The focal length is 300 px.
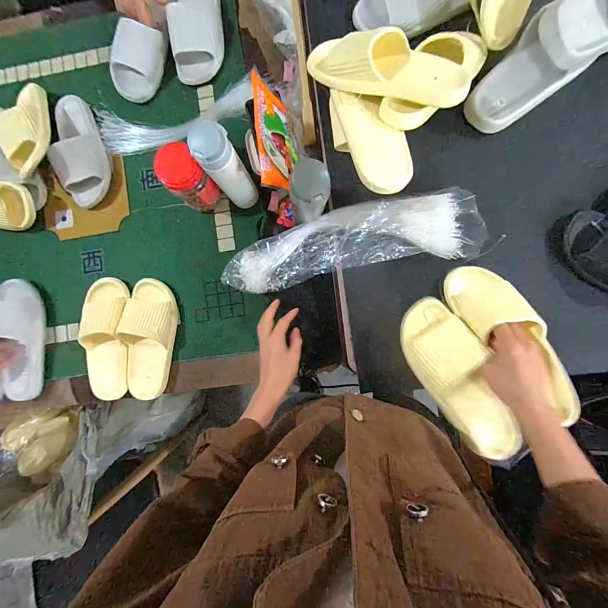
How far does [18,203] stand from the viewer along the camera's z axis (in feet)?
2.309

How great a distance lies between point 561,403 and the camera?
1.357 feet

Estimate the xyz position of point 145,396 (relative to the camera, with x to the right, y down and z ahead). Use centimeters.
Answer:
(-35.7, 20.8, 66.7)

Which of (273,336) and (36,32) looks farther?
(36,32)

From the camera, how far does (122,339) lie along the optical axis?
0.658 m

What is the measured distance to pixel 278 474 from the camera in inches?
10.38

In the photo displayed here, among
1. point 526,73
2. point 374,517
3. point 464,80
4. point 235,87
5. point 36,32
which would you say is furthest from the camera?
point 36,32

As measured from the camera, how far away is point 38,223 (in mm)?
739

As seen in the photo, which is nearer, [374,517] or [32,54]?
[374,517]

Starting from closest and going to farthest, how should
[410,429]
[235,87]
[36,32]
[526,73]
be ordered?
[410,429] → [526,73] → [235,87] → [36,32]

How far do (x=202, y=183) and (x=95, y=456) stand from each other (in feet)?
2.415

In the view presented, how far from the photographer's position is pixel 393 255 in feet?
1.701

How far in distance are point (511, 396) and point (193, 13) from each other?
96.7 cm

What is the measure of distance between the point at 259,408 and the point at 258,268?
256mm

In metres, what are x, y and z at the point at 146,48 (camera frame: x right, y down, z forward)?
(-0.362, -0.589, 0.681)

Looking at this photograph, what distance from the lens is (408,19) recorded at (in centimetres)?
53.7

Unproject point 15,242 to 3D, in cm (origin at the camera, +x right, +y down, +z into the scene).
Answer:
(-70.3, -15.1, 72.1)

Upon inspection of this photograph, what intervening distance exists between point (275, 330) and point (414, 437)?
0.254m

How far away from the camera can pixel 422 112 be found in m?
0.481

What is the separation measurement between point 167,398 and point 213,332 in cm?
55.7

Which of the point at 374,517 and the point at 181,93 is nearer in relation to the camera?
the point at 374,517

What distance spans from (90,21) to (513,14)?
1137mm

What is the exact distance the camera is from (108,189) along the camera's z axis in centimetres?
72.5
